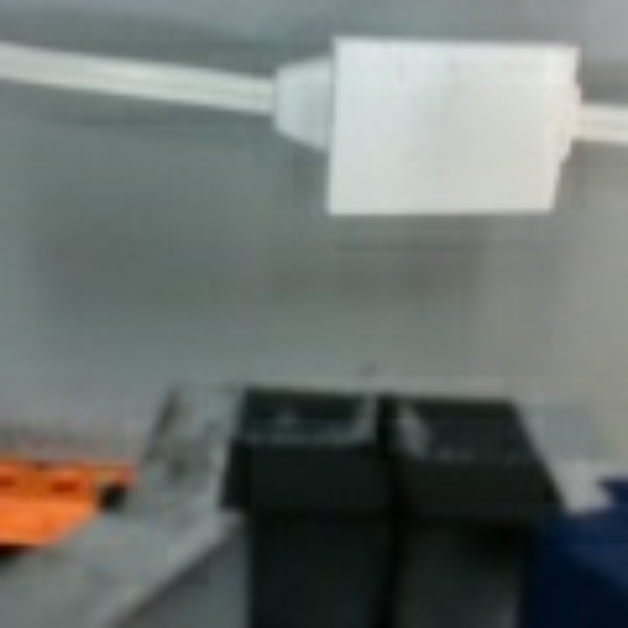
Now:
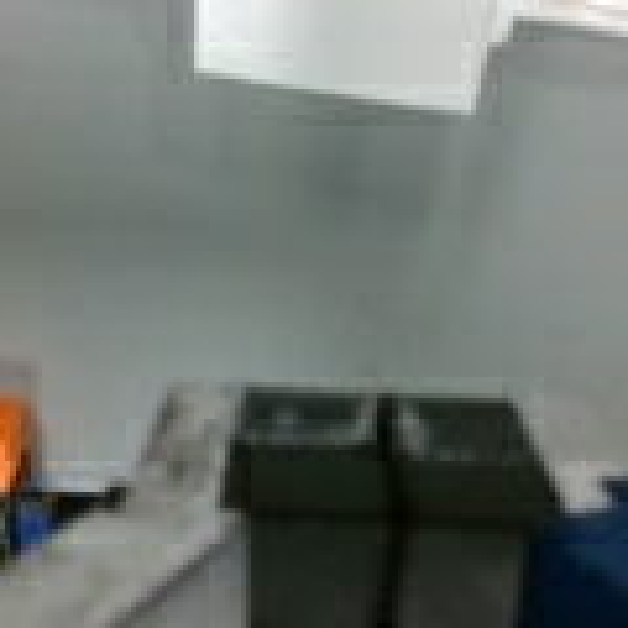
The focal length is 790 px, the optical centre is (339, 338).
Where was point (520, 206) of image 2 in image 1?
[600, 296]
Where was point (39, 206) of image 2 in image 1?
[181, 306]
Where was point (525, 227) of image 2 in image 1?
[606, 314]
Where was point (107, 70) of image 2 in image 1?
[240, 196]
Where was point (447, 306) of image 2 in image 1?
[535, 385]
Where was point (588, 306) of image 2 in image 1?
out of view
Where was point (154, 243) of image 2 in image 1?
[274, 334]
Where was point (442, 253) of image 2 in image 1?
[528, 339]
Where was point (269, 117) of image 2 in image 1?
[372, 227]
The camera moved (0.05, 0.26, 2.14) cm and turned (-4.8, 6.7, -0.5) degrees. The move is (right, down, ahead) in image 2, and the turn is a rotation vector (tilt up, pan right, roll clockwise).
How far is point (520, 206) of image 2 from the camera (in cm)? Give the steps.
In image 1: (600, 296)
Lens distortion: small
With the camera's turn undone = (600, 296) rotated by (4.8, -6.7, 0.5) degrees = (503, 233)
Parallax in y = 233 − 206 = 27 px
Pixels from centre = 233 − 338 = -105 px
Depth = (focal length × move down − pixels from centre × move ahead) / parallax = (790 × 0.26 − (-105) × 2.14) / 27 = (205.4 − (-224.7)) / 27 = 430.1 / 27 = 15.9 cm
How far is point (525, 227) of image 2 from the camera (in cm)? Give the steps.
In image 1: (606, 314)
Lens distortion: small
With the camera's turn undone = (606, 314) rotated by (4.8, -6.7, 0.5) degrees = (508, 251)
Parallax in y = 251 − 227 = 24 px
Pixels from centre = 251 − 338 = -87 px
Depth = (focal length × move down − pixels from centre × move ahead) / parallax = (790 × 0.26 − (-87) × 2.14) / 24 = (205.4 − (-186.18)) / 24 = 391.58 / 24 = 16.3 cm
